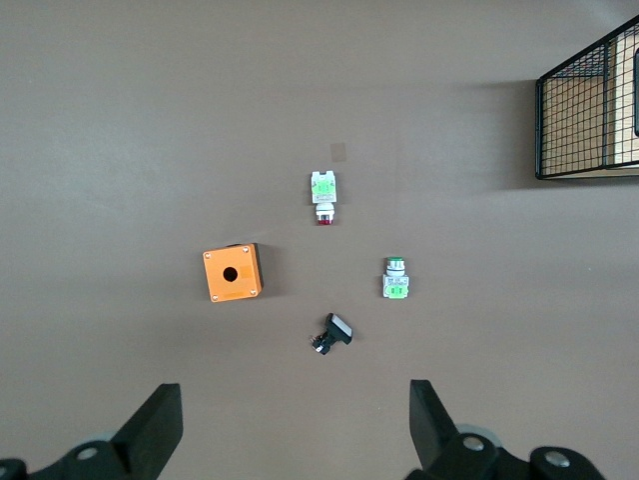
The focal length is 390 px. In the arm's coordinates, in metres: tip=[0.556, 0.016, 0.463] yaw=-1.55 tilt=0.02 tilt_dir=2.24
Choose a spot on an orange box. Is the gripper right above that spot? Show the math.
Orange box: pixel (234, 274)
Going straight down, the gripper lands at: (321, 253)
Offset right in the picture ≈ -0.132 m
Offset up in the picture ≈ -0.023 m
Picture right, in the arm's axes = (cos(yaw), sin(yaw)) = (cos(-1.55), sin(-1.55)) = (0.021, -1.000)
Picture up, in the arm's axes = (-sin(yaw), cos(yaw)) = (1.000, 0.021)
Move = offset right × picture right + offset up × picture up = -0.132 × (0.021, -1.000) + (-0.023) × (1.000, 0.021) = (-0.026, 0.132) m
Target = tip + move = (0.556, 0.016) + (-0.026, 0.132) = (0.530, 0.148) m
Distance to move = √((-0.026)² + 0.132²) = 0.135 m
Lined up (within 0.02 m)? 0.135 ≥ 0.02, so no
